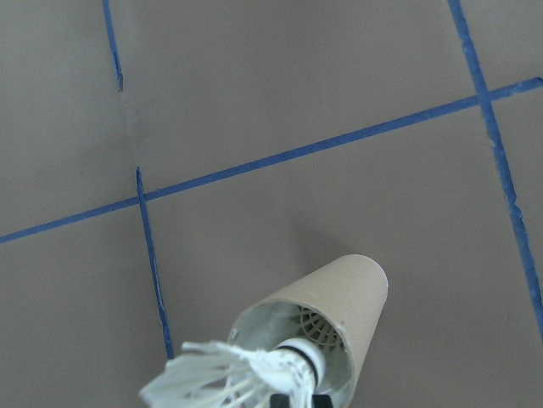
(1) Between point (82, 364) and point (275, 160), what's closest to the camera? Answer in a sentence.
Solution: It's point (275, 160).
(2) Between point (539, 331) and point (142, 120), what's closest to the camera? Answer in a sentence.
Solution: It's point (539, 331).
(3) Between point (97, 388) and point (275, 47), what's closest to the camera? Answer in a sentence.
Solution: It's point (275, 47).
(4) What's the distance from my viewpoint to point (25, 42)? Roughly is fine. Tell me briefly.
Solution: Around 23 in.
